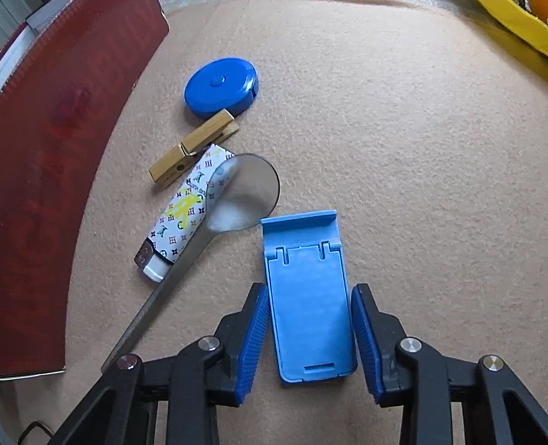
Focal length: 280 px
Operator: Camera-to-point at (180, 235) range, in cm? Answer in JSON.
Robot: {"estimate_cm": 14.4}
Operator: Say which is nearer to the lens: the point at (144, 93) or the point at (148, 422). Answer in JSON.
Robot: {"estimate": "point at (148, 422)"}
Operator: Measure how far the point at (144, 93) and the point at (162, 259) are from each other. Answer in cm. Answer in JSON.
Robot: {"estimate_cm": 14.0}
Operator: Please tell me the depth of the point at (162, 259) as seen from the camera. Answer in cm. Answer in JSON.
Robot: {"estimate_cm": 14.3}
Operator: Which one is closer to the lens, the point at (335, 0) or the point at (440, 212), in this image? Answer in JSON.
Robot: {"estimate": "point at (440, 212)"}
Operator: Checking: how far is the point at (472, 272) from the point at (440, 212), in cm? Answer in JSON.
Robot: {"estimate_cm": 3.9}
